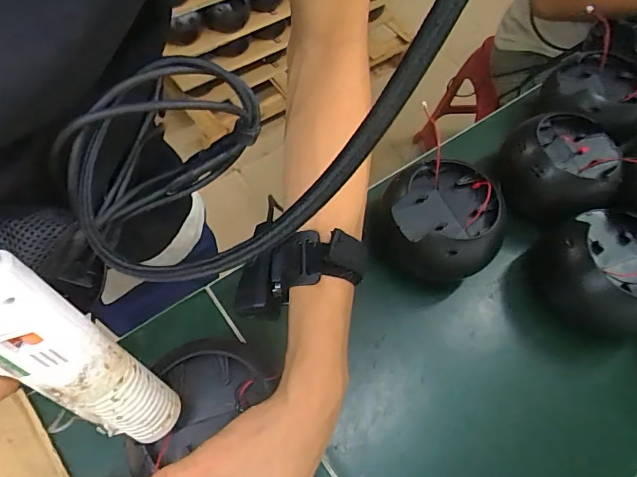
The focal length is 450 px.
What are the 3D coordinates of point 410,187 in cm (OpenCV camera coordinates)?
(9.7, -5.4, 47.0)

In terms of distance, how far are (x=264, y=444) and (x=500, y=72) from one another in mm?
1039

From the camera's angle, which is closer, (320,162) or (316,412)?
(316,412)

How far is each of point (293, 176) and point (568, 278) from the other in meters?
0.319

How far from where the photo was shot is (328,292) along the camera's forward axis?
283mm

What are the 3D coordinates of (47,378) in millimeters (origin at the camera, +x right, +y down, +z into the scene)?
(-149, 78, 247)

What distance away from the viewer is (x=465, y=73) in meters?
1.267

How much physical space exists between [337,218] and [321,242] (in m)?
0.019

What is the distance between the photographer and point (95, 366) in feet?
0.828

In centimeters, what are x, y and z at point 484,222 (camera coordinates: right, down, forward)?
(16.8, -1.6, 45.3)

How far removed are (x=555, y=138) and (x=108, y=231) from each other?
0.490 metres

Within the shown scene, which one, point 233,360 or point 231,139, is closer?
point 231,139

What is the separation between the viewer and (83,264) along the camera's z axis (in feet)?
1.066

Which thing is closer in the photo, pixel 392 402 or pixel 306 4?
pixel 306 4

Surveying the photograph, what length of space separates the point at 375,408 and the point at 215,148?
28.5cm

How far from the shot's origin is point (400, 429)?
1.404ft

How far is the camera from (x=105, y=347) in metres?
0.261

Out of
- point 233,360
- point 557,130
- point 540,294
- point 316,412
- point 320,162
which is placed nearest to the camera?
point 316,412

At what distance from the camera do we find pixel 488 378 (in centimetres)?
46.0

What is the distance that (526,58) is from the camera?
39.33 inches

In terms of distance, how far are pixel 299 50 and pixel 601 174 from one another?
38.1 centimetres

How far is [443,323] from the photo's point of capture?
0.483 metres

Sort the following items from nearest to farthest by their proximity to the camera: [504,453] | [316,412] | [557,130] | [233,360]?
[316,412] < [233,360] < [504,453] < [557,130]
